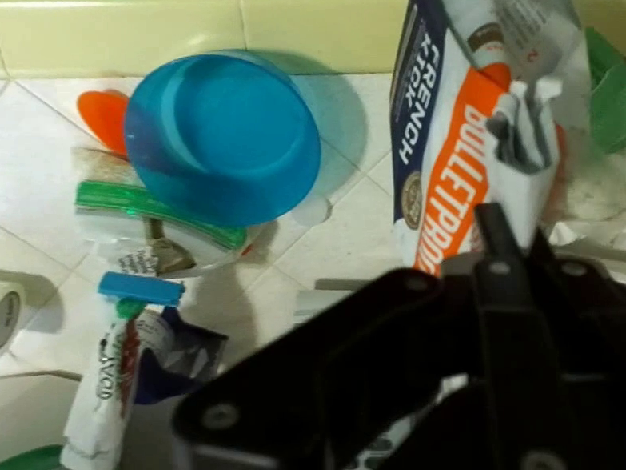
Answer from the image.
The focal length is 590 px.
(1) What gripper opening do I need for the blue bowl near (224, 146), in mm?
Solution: Probably around 118 mm.
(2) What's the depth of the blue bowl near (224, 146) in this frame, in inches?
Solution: 16.3 in.
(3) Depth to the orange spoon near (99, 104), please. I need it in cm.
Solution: 38.6 cm, roughly.
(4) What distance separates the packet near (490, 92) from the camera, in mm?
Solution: Its depth is about 159 mm.
